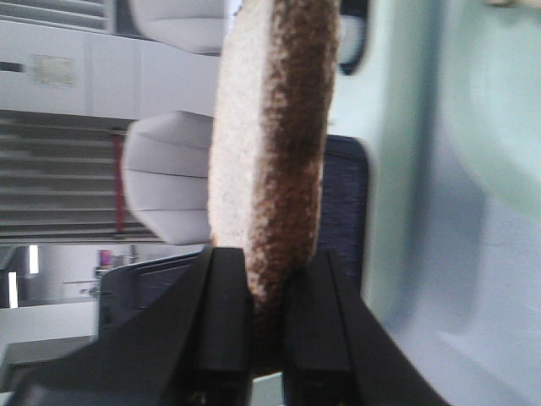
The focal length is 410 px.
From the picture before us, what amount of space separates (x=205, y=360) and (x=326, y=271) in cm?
3.7

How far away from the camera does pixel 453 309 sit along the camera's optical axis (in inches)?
11.87

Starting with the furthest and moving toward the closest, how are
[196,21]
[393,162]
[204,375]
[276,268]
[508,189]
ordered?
[196,21] > [393,162] > [508,189] > [276,268] > [204,375]

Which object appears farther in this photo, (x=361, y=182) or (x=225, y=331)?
(x=361, y=182)

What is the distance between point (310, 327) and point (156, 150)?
1.548 meters

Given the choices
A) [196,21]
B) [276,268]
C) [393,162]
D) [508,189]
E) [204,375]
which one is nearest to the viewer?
[204,375]

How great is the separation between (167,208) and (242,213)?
151.0cm

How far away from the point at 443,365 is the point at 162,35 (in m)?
1.170

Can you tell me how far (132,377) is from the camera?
2.44 inches

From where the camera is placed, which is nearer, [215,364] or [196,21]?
[215,364]

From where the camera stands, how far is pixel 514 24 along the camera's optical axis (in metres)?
0.254

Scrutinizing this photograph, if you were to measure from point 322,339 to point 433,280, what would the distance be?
10.69 inches

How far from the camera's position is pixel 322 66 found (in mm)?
92

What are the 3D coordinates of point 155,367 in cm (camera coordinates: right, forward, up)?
(-1.8, 6.5, -2.8)

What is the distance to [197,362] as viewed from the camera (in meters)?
0.075

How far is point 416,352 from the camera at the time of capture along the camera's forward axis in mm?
336

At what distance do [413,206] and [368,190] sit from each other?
6.4cm

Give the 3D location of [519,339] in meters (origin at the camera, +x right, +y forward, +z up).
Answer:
(0.151, 0.253, -0.094)

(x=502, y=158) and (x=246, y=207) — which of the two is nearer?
(x=246, y=207)

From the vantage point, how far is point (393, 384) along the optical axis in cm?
6.9

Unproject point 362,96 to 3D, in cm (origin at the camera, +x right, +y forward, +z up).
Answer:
(6.7, 30.7, 6.5)

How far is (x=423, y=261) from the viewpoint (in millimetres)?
330

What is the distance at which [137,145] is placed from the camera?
1559mm
